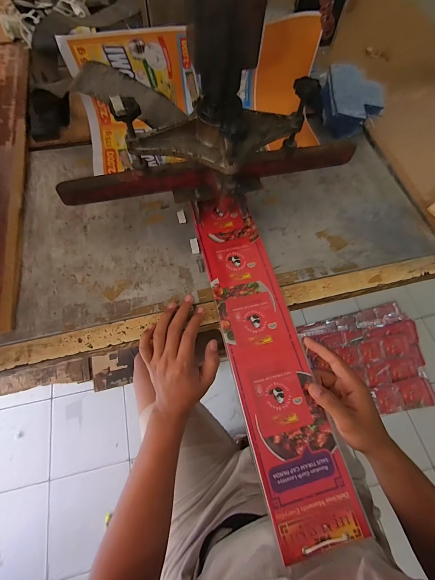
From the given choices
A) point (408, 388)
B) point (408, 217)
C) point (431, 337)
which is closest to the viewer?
point (408, 217)

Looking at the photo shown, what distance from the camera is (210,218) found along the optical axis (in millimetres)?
493

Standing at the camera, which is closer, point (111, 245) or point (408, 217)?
point (111, 245)

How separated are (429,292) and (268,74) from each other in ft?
4.781

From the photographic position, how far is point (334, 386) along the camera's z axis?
38.7 centimetres

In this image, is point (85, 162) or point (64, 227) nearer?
point (64, 227)

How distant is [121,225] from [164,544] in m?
0.487

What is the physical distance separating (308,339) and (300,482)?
0.578 feet

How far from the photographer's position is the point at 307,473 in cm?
33.8

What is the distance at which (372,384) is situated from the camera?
1243 millimetres

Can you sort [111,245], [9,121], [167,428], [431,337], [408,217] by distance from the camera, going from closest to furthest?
[167,428] < [111,245] < [408,217] < [9,121] < [431,337]

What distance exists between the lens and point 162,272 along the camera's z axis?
0.441m

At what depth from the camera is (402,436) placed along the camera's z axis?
1196 mm

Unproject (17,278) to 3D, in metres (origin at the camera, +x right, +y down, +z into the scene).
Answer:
(-0.310, -0.018, 0.423)

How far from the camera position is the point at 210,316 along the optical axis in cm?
41.7

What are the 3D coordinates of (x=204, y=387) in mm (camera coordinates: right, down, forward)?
(-19, 142, 398)

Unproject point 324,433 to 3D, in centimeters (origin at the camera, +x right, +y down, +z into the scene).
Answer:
(14.0, 18.8, 35.6)

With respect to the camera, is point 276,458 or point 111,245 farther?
point 111,245

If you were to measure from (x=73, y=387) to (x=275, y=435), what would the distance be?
3.726 feet

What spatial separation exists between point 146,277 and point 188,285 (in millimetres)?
69

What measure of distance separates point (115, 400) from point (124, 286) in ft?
3.168

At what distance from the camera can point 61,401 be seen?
1.189 metres

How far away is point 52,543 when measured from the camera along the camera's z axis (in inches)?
39.34
